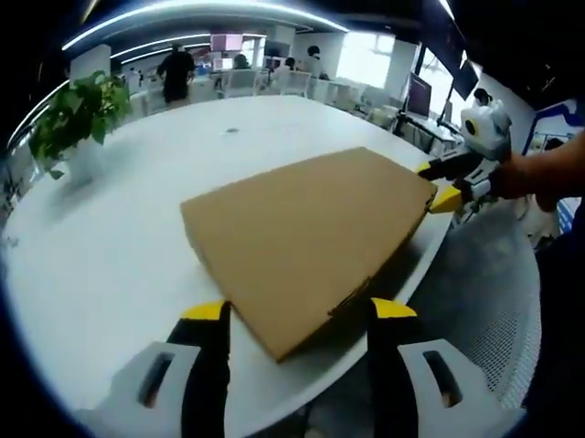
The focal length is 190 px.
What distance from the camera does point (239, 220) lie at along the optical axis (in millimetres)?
140

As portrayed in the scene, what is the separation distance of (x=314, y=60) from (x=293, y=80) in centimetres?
73.9

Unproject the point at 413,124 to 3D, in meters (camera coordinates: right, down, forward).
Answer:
(0.568, -0.466, 0.758)

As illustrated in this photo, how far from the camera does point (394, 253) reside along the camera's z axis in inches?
5.81

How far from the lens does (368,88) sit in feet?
12.96

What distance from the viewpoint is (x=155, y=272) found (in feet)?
0.62

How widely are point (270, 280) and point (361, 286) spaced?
0.06 metres

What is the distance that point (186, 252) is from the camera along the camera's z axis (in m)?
0.22

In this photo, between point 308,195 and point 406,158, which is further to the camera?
point 406,158

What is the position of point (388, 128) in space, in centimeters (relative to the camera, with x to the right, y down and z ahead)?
(119.5, -121.4, 221.3)

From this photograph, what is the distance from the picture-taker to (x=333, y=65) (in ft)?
13.82

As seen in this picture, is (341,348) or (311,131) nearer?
(341,348)

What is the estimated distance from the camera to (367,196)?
195mm

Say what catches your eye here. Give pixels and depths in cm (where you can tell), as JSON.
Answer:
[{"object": "white table", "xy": [110, 245]}, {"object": "closed cardboard shoe box", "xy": [306, 242], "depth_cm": 13.4}]

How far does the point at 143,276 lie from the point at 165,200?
5.95 inches

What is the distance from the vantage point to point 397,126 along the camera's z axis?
962 millimetres

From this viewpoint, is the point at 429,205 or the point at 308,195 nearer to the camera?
the point at 308,195

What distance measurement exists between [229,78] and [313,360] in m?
2.76
